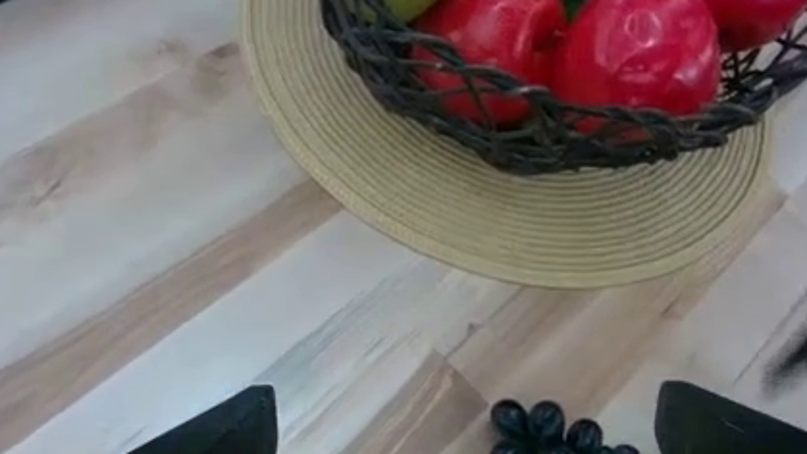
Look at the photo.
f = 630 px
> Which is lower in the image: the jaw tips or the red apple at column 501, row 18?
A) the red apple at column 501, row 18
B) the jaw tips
B)
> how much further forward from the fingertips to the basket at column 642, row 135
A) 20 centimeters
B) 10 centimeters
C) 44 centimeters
A)
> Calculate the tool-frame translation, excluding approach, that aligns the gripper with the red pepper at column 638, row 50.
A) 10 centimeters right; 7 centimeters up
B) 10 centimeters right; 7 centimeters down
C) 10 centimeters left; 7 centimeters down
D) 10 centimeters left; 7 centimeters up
A)
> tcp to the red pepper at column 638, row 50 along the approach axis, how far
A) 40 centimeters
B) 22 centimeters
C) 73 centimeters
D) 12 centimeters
B)
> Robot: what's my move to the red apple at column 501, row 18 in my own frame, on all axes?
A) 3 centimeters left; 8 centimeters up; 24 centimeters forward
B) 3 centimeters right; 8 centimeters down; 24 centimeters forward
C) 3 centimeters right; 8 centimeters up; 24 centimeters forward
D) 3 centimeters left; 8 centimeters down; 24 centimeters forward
C)
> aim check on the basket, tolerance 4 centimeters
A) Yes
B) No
B)
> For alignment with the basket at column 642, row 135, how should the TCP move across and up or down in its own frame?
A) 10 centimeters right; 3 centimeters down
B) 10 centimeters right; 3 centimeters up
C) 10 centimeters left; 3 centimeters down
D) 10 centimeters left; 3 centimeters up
B)
